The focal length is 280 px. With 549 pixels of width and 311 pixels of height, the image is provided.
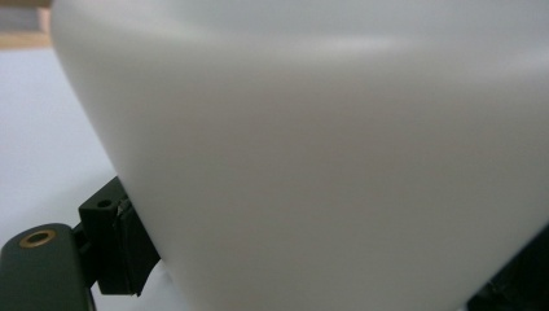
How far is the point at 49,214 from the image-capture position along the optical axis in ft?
0.574

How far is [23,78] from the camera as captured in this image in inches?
10.91

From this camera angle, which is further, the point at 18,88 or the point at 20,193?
the point at 18,88

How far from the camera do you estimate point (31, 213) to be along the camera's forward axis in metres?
0.173

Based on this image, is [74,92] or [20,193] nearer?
[20,193]

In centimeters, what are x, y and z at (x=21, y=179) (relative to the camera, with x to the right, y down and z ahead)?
(-17.1, 1.6, 18.8)

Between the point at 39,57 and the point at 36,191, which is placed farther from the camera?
the point at 39,57

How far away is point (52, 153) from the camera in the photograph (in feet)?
0.702

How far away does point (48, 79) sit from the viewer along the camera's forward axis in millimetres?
287

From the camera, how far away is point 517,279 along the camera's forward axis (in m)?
0.055

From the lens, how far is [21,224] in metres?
0.165

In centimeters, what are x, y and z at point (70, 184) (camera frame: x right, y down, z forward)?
(-14.4, 2.0, 19.7)

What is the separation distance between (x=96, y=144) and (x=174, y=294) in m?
0.148

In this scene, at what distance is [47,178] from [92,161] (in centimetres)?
3.2

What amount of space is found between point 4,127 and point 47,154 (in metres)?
0.046

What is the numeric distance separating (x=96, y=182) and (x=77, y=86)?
0.144 m

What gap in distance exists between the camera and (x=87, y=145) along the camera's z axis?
0.232 m
